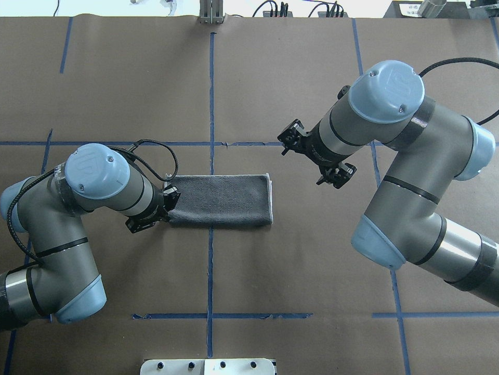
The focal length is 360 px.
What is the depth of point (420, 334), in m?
0.75
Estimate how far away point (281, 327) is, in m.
0.75
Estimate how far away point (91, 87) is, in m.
0.95
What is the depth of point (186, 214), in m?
0.82
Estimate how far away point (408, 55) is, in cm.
99.4
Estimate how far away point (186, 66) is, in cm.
97.9
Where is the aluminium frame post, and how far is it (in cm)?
(210, 11), 99.2 cm
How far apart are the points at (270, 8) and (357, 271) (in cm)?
83.6
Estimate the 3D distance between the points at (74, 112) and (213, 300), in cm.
58.2
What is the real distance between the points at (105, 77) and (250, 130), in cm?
41.1
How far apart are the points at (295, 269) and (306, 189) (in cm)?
19.1
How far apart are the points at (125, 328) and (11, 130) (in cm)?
55.9
